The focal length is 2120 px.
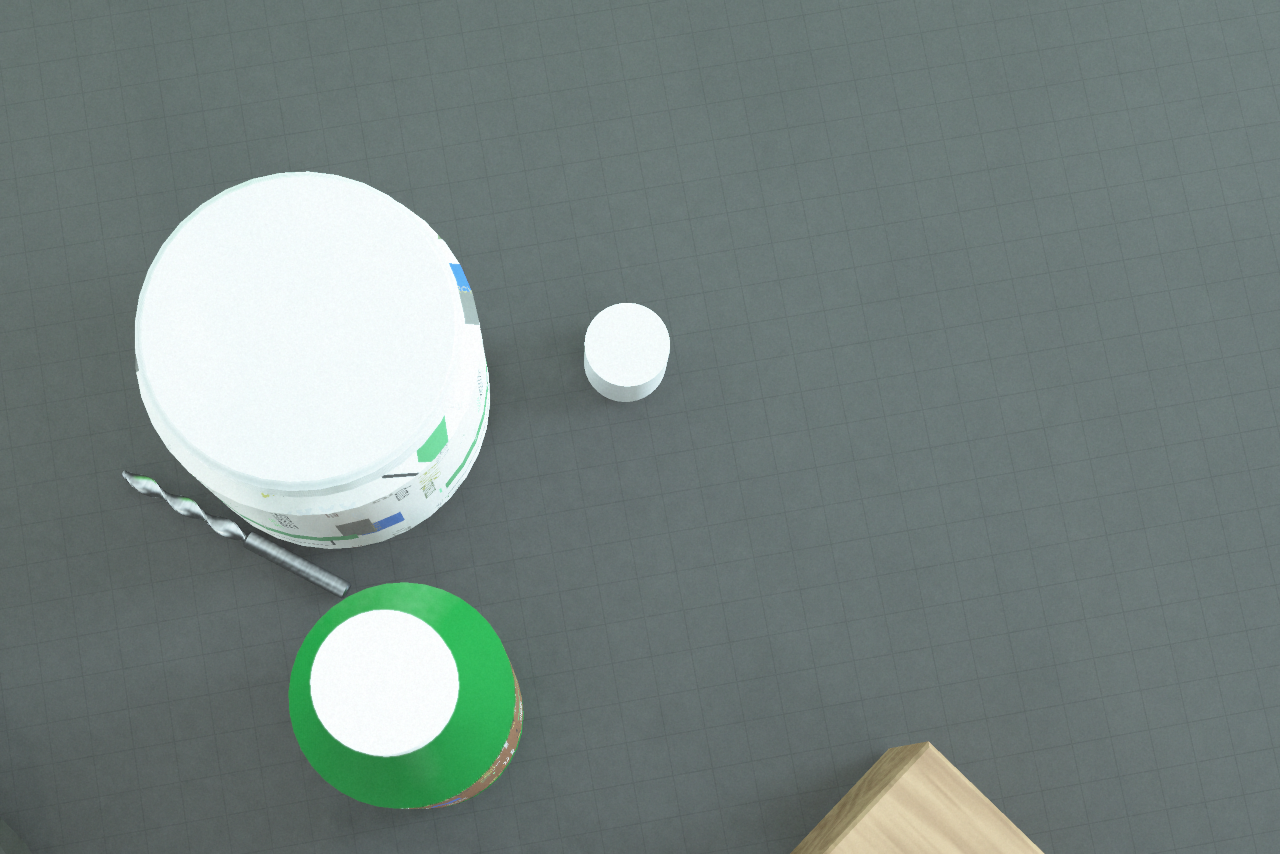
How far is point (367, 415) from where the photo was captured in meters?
0.519

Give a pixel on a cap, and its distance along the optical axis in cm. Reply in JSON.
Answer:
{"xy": [626, 352], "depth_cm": 59.9}

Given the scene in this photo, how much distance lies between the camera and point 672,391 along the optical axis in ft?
2.039

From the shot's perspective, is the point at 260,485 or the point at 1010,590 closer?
the point at 260,485

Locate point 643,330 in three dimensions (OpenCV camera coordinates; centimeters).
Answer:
(0.1, -2.7, 60.0)

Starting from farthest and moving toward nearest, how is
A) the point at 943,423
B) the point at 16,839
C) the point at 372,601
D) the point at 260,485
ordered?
the point at 943,423, the point at 16,839, the point at 260,485, the point at 372,601

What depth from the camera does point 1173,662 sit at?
61.3 centimetres

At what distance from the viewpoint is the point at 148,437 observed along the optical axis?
614mm

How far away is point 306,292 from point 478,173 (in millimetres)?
120

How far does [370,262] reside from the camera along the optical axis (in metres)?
0.526

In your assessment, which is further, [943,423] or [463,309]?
[943,423]

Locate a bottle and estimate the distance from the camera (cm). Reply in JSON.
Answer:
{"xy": [405, 698], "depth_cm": 44.1}

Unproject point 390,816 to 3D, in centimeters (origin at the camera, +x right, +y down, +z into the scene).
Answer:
(-7.0, 11.0, 59.7)

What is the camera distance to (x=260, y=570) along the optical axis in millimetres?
608

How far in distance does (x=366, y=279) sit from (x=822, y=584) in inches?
6.70

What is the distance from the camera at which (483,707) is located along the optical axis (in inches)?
18.71

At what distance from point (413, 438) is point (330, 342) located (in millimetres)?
31

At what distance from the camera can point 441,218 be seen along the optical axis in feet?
2.062

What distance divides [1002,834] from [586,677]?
0.434ft
